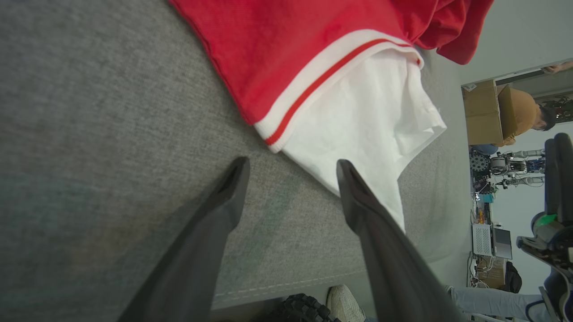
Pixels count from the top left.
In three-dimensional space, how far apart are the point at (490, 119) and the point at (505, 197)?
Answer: 175 cm
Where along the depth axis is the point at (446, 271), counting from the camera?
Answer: 126 cm
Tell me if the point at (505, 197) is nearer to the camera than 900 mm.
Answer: nope
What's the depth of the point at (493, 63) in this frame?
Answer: 80 cm
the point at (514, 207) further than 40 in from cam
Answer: yep
